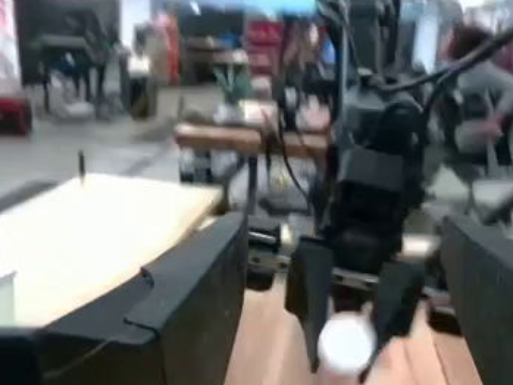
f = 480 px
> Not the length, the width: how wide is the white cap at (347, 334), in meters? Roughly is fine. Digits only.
0.03
